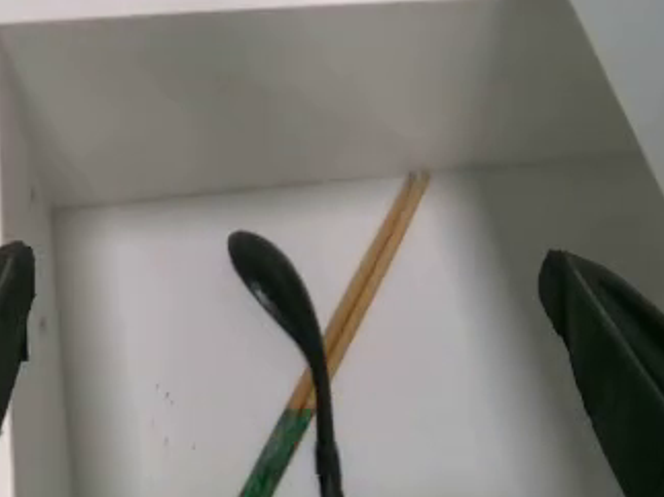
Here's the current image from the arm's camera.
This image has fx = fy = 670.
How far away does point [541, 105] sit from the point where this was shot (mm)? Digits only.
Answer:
371
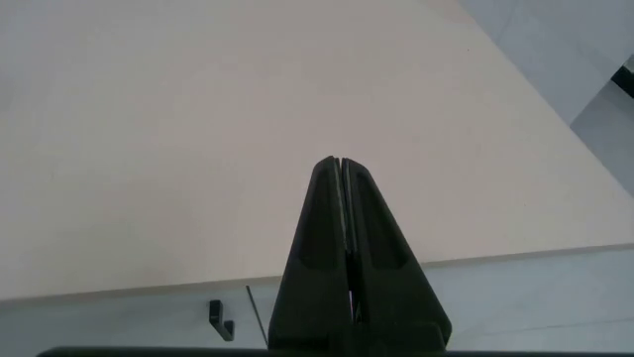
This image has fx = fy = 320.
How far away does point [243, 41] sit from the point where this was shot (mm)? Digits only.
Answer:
469
